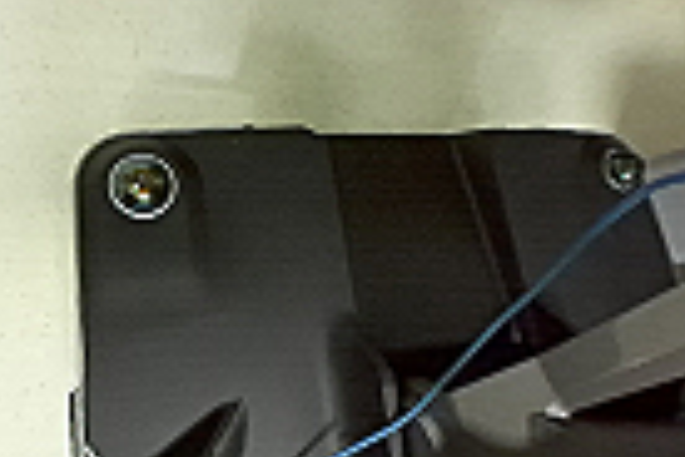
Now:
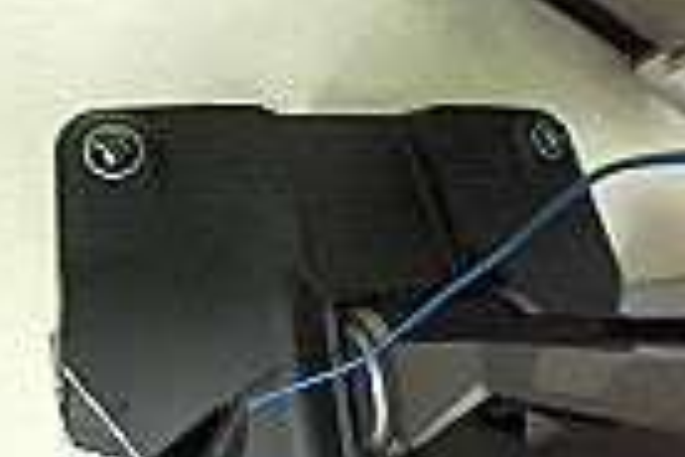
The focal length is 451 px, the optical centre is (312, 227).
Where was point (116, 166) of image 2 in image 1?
[146, 204]
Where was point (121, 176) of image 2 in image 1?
[151, 216]
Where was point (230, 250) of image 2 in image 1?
[273, 300]
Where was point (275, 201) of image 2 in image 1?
[322, 241]
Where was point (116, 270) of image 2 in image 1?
[145, 323]
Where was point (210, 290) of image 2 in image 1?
[250, 347]
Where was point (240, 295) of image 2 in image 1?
[284, 353]
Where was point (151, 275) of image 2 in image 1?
[184, 329]
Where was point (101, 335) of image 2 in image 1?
[128, 400]
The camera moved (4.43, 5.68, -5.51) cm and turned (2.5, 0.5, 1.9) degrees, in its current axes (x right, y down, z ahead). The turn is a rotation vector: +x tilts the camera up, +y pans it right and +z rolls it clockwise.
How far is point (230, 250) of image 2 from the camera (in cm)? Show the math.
In image 1: (273, 300)
Lens distortion: small
Without the rotation = (273, 300) rotated by (-2.5, -0.5, -1.9) degrees = (271, 322)
Parallax in y = 322 - 250 = 72 px
Pixels from centre = 322 - 227 = 95 px
Depth = (focal length × move down - pixels from centre × move ahead) / parallax = (451 × 5.68 - 95 × (-5.51)) / 72 = (2561.68 - (-523.45)) / 72 = 3085.13 / 72 = 42.8 cm
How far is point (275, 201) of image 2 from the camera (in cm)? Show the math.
In image 1: (322, 241)
Lens distortion: small
Without the rotation = (322, 241) rotated by (-2.5, -0.5, -1.9) degrees = (319, 260)
Parallax in y = 260 - 201 = 59 px
Pixels from centre = 260 - 227 = 33 px
Depth = (focal length × move down - pixels from centre × move ahead) / parallax = (451 × 5.68 - 33 × (-5.51)) / 59 = (2561.68 - (-181.83)) / 59 = 2743.51 / 59 = 46.5 cm
